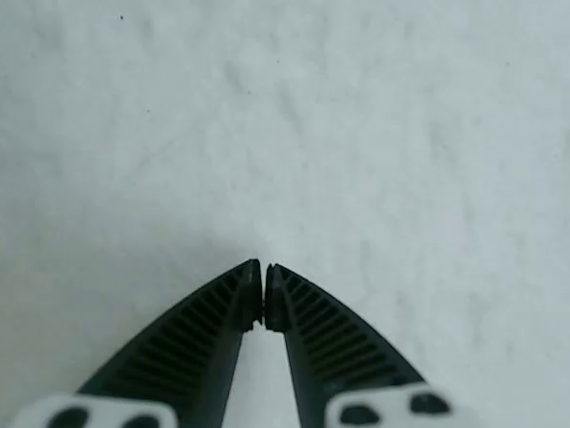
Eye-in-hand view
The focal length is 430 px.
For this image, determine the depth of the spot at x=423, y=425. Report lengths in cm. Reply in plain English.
I'd estimate 7 centimeters.
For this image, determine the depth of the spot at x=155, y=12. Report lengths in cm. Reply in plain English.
I'd estimate 13 centimeters.
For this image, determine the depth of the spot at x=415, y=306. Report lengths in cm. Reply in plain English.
I'd estimate 13 centimeters.
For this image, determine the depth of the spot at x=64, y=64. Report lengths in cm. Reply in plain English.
I'd estimate 13 centimeters.
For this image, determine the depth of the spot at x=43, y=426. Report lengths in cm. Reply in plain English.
I'd estimate 7 centimeters.
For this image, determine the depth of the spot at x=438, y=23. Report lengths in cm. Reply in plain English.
I'd estimate 13 centimeters.
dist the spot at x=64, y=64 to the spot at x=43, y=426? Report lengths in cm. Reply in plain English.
I get 10 centimeters.
